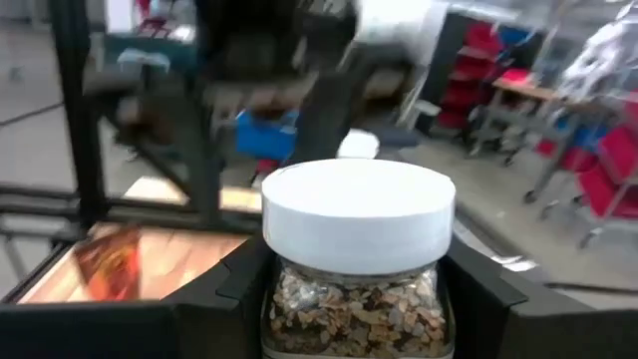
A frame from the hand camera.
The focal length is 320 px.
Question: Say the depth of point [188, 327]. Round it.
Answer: 4 cm

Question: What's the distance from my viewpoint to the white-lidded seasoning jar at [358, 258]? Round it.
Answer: 6 cm

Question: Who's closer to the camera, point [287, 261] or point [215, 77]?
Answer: point [287, 261]

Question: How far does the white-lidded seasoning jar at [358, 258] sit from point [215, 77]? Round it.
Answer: 15 cm

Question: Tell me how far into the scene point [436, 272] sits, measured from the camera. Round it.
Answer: 7 cm

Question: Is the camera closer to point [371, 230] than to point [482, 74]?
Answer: yes

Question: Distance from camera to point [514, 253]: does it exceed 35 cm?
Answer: yes

